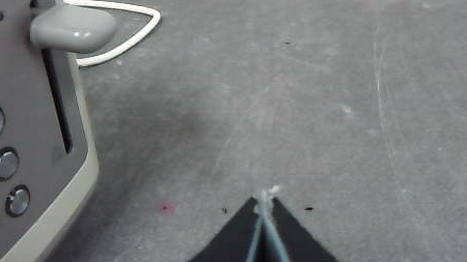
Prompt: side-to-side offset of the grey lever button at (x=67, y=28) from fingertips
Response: For the grey lever button at (x=67, y=28): 0.082m to the left.

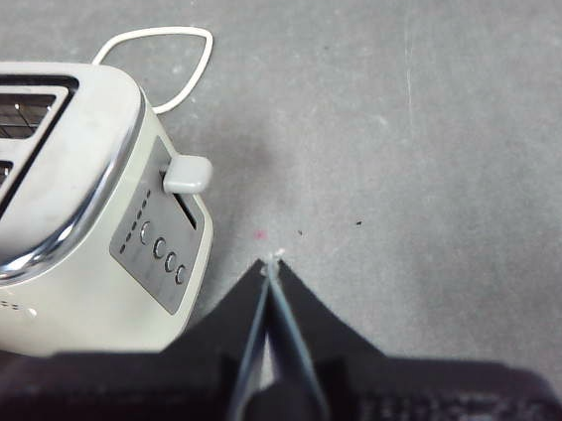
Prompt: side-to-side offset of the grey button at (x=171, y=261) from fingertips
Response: For the grey button at (x=171, y=261): 0.071m to the left.

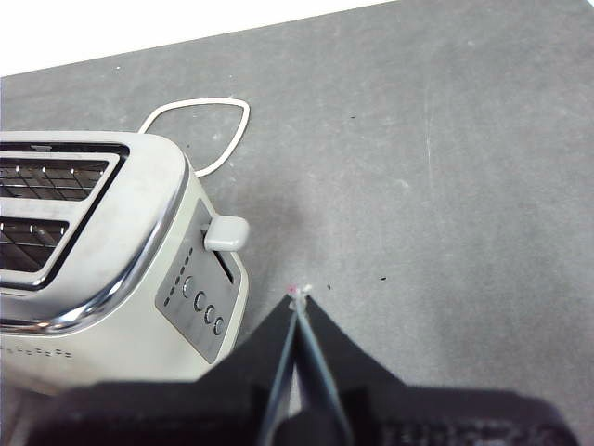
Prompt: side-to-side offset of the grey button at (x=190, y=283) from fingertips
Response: For the grey button at (x=190, y=283): 0.076m to the left.

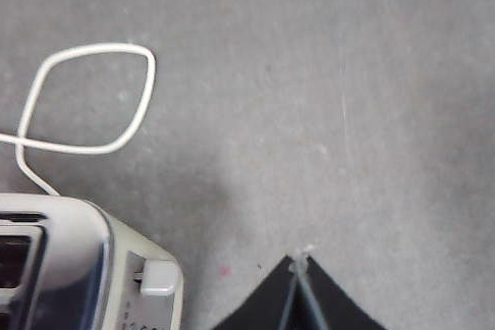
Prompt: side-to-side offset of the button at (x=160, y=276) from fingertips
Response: For the button at (x=160, y=276): 0.111m to the left.

